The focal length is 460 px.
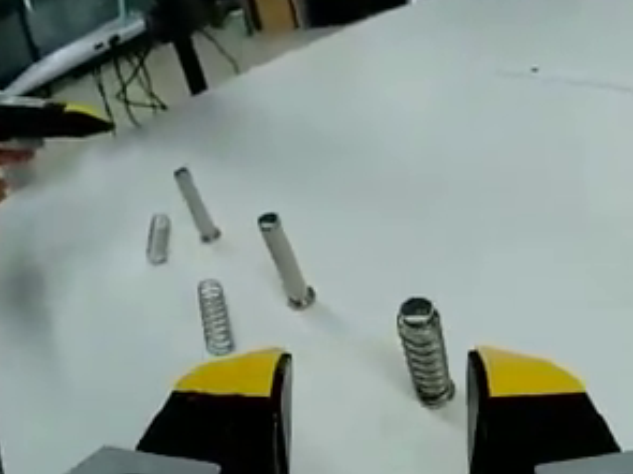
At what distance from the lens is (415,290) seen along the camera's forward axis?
0.805 feet

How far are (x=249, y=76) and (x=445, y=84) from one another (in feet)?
1.276

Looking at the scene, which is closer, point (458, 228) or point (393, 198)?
point (458, 228)

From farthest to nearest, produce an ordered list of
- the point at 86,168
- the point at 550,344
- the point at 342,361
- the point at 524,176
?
1. the point at 86,168
2. the point at 524,176
3. the point at 342,361
4. the point at 550,344

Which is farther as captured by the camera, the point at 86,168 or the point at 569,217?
the point at 86,168

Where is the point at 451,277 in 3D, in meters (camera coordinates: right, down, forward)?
(0.074, 0.024, 0.244)

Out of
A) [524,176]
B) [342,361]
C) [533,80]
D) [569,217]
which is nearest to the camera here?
[342,361]

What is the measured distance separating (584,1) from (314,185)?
70.9 cm

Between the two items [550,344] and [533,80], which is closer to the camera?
[550,344]

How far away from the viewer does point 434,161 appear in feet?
1.146

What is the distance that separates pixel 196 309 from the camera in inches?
11.08

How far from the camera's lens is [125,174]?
0.516m

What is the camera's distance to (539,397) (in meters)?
0.080

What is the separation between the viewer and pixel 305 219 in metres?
0.332

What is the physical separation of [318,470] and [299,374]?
0.056m

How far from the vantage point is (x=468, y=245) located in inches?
10.25

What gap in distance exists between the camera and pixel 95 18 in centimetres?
457.6

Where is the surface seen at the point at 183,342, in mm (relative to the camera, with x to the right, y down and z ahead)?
(-79, 65, 260)

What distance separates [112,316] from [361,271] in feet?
0.580

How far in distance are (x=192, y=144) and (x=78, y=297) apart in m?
0.267

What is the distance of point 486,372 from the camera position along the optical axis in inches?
3.65

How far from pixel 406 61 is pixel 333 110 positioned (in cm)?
16.7

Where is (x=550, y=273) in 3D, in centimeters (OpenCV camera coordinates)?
(12.3, 2.3, 22.1)
